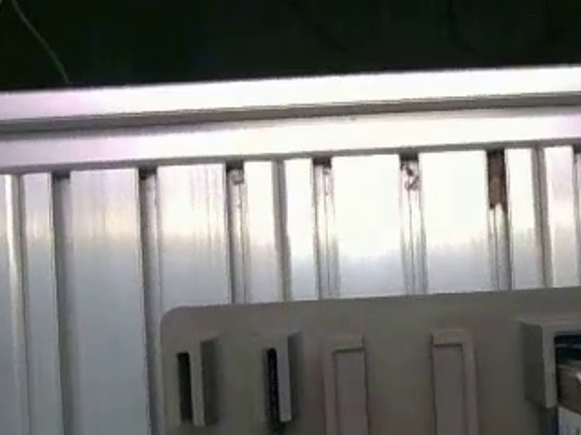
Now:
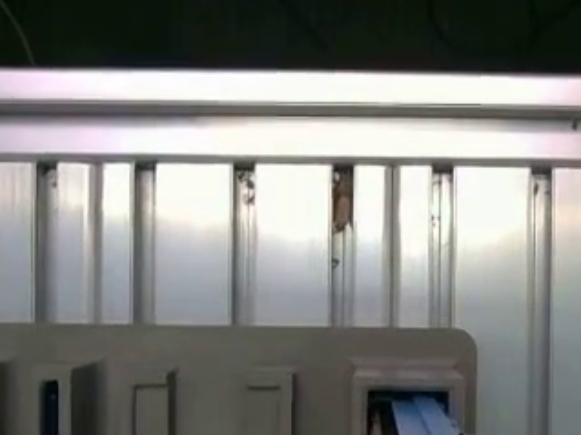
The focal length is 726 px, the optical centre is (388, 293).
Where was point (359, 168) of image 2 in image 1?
[509, 151]
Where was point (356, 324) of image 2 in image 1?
[517, 288]
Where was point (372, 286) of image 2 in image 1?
[527, 255]
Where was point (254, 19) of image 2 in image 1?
[283, 37]
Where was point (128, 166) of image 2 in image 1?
[306, 162]
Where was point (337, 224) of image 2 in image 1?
[491, 203]
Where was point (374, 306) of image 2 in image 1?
[529, 272]
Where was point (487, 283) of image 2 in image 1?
out of view
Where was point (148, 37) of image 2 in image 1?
[182, 61]
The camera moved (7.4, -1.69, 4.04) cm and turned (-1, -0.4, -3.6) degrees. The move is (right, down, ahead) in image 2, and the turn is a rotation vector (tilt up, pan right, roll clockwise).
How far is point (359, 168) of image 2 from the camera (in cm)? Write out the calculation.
Same point in image 1: (509, 151)
Lens distortion: small
Corrected for the turn = (509, 151) rotated by (1, 0.4, 3.6) degrees = (524, 146)
Disparity in x = 524 − 359 = 165 px
Pixels from centre = 524 − 388 = 136 px
Depth = (focal length × move right − pixels from centre × move ahead) ÷ disparity = (726 × 7.4 − 136 × 4.04) ÷ 165 = (5372.4 − 549.44) ÷ 165 = 4822.96 ÷ 165 = 29.2 cm
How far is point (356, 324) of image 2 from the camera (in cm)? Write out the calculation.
Same point in image 1: (517, 288)
Lens distortion: small
Corrected for the turn = (517, 288) rotated by (1, 0.4, 3.6) degrees = (523, 284)
Disparity in x = 523 − 356 = 167 px
Pixels from centre = 523 − 388 = 135 px
Depth = (focal length × move right − pixels from centre × move ahead) ÷ disparity = (726 × 7.4 − 135 × 4.04) ÷ 167 = (5372.4 − 545.4) ÷ 167 = 4827 ÷ 167 = 28.9 cm
